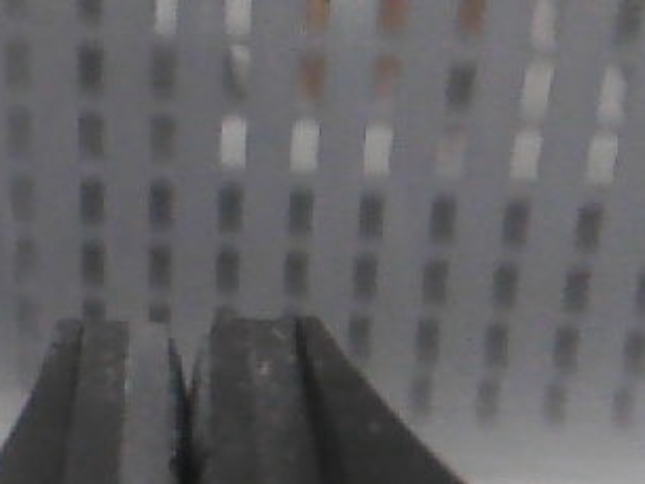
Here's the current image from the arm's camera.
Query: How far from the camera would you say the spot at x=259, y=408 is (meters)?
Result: Around 0.093 metres
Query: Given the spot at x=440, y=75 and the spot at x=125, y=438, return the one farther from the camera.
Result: The spot at x=440, y=75
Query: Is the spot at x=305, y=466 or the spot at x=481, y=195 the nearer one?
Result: The spot at x=305, y=466
